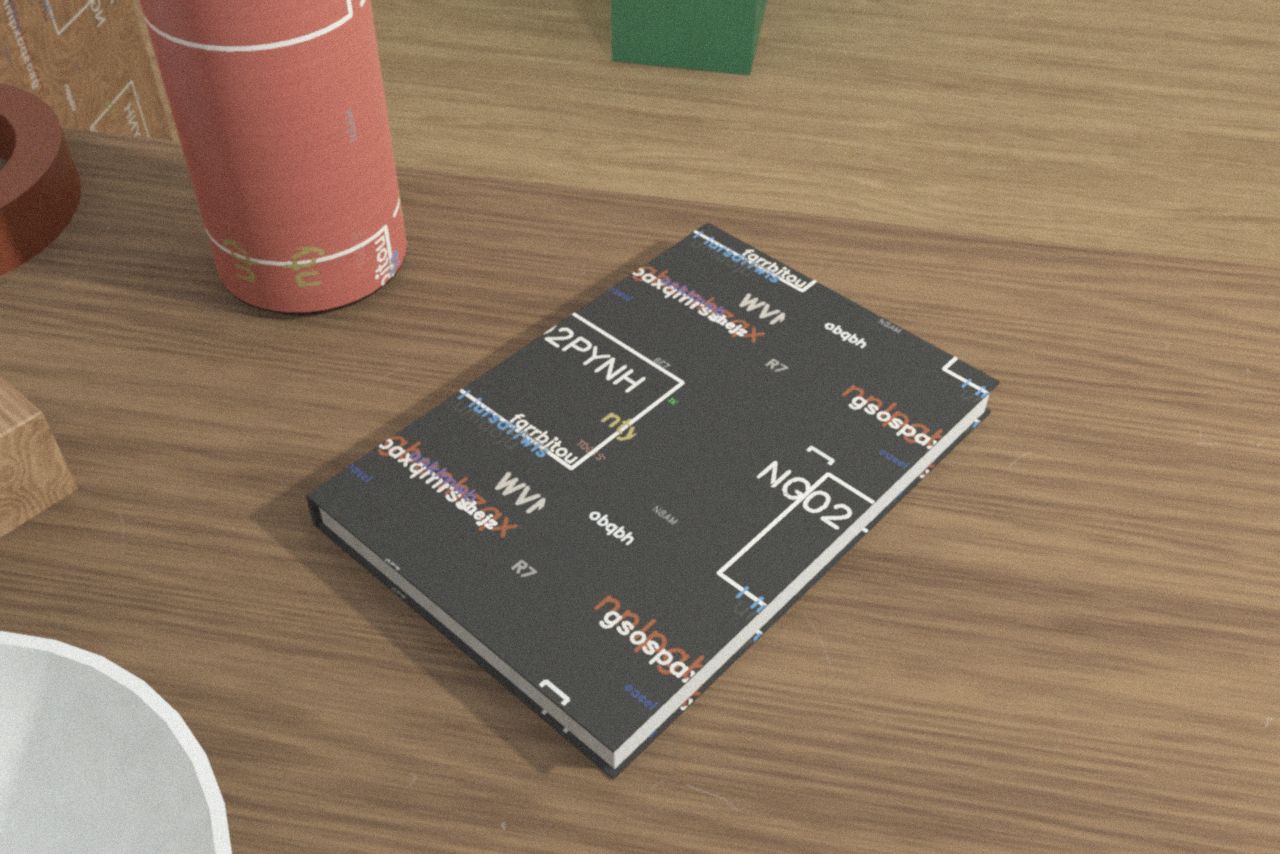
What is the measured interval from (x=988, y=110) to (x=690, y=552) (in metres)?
1.936

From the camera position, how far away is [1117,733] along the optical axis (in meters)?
0.325

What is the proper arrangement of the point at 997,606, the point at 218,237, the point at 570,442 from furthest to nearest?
1. the point at 218,237
2. the point at 570,442
3. the point at 997,606

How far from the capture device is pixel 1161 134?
2069 mm

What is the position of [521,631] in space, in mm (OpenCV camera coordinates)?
(-31, 53, 329)

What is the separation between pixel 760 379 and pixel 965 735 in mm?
126

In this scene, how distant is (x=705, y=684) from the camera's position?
33.3cm

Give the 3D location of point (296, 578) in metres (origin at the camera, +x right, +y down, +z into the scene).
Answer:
(-0.096, 0.042, 0.357)

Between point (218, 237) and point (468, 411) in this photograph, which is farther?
point (218, 237)

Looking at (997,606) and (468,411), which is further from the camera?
(468,411)

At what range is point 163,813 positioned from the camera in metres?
0.282

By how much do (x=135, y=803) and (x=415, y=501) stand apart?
109mm

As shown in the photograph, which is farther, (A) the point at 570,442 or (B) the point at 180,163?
(B) the point at 180,163

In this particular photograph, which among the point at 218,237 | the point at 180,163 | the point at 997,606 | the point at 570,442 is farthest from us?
the point at 180,163

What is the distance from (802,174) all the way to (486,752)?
5.742ft

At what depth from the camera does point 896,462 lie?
371mm

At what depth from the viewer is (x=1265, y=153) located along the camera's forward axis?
2.034m

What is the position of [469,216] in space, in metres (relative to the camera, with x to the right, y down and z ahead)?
(-0.064, -0.078, 0.475)

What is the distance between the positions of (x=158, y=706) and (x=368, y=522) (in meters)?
0.087

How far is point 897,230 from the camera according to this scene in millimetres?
472

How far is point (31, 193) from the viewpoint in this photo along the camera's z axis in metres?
0.446

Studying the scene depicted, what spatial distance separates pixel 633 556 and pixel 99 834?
14.6 centimetres

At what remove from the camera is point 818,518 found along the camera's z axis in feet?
1.169
